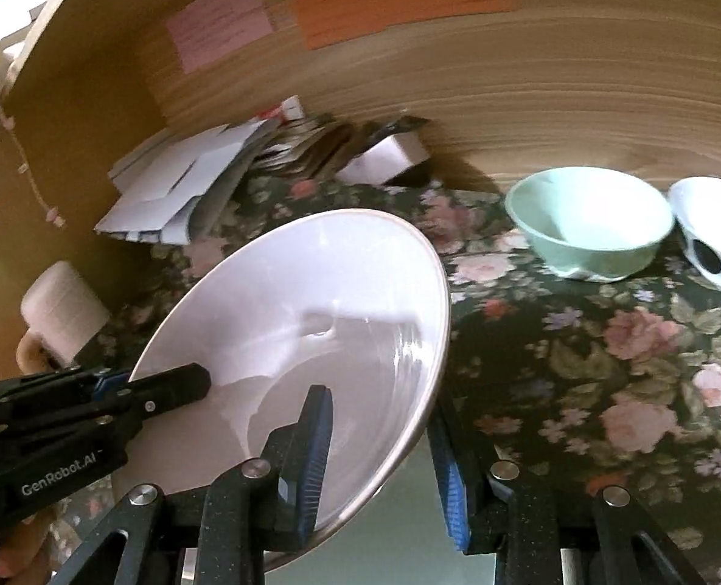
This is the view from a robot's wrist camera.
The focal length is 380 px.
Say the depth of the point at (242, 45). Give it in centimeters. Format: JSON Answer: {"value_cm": 34.3}
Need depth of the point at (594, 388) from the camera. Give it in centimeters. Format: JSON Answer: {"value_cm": 19.1}
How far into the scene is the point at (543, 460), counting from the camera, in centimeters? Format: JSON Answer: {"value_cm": 17.0}
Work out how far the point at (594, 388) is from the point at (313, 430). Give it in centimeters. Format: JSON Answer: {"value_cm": 18.2}
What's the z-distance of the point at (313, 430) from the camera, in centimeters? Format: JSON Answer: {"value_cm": 9.5}
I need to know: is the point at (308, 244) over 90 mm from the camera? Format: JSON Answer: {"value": true}
